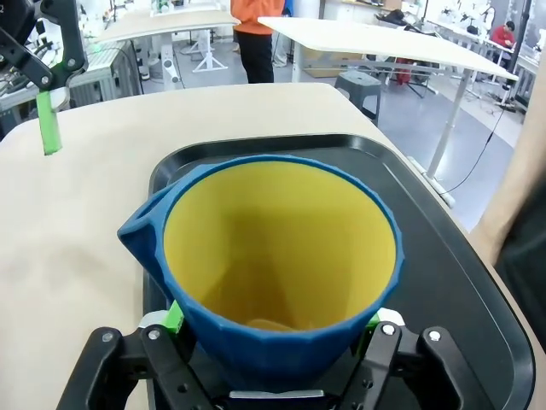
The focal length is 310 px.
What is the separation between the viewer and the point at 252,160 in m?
0.118

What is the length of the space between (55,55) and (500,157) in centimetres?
327.9

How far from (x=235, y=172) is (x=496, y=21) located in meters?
5.393

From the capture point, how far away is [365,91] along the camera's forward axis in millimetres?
1958

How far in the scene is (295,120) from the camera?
408 mm

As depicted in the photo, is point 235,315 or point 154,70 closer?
point 235,315

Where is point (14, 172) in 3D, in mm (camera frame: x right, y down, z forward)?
(-344, -54, 303)

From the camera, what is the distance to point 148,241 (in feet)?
0.379

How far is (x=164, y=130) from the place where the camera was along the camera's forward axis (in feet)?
1.223

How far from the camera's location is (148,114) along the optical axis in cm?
40.6

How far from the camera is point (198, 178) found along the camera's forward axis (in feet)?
0.350

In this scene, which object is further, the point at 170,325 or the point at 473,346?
the point at 473,346

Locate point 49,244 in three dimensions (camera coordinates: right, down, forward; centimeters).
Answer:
(-20.5, 2.9, 22.9)

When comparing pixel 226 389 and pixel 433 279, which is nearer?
pixel 226 389

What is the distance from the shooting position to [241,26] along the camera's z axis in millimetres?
1468

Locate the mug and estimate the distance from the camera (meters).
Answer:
(281, 257), 0.145 meters

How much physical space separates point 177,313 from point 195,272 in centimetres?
1.7

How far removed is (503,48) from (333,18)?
251.7cm
